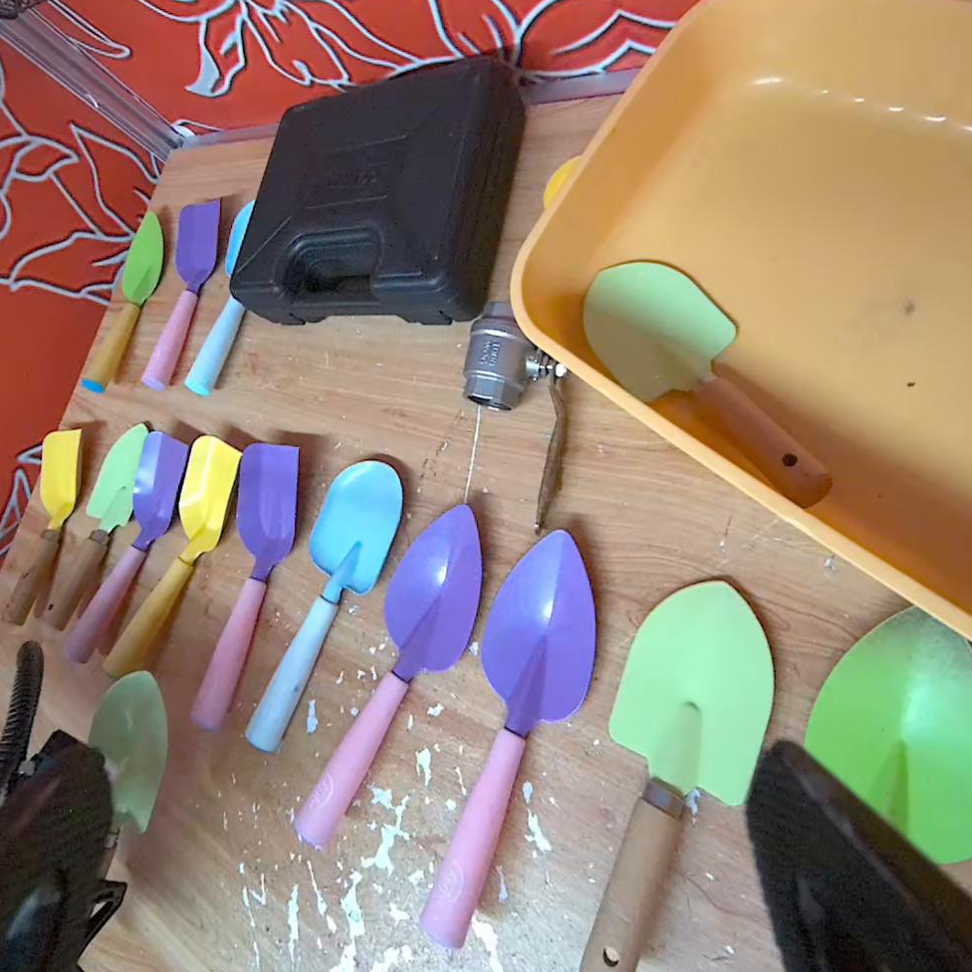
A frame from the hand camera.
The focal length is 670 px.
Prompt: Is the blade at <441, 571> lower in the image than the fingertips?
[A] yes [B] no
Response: B

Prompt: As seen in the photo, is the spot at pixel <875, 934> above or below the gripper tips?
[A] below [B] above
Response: A

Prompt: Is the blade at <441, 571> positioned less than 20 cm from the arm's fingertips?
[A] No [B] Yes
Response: A

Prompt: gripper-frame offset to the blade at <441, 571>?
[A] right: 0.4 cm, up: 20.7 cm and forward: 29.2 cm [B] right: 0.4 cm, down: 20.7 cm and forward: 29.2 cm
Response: B

